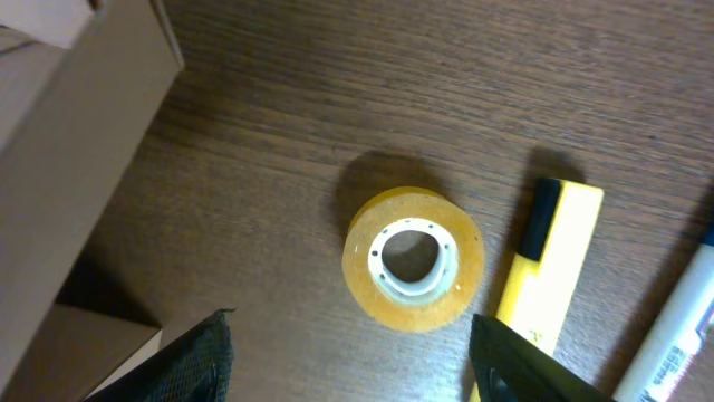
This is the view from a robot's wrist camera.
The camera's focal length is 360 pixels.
Q1. Find the true width of the yellow tape roll.
a. 97 mm
b. 285 mm
c. 166 mm
d. 56 mm
A1. d. 56 mm

Q2. Give me the depth of the yellow tape roll.
a. 95 mm
b. 145 mm
A2. b. 145 mm

